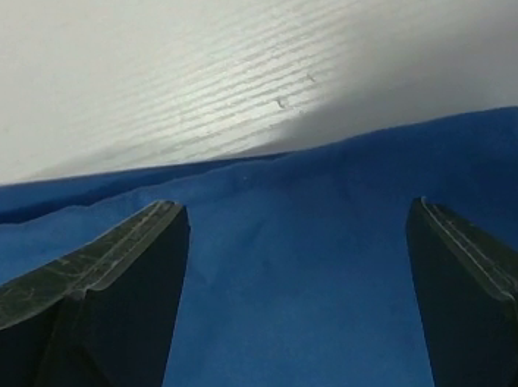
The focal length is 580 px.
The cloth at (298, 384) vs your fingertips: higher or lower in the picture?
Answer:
Lower.
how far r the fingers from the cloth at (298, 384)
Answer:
8.3 cm.
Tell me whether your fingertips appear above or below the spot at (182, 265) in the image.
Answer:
Above.
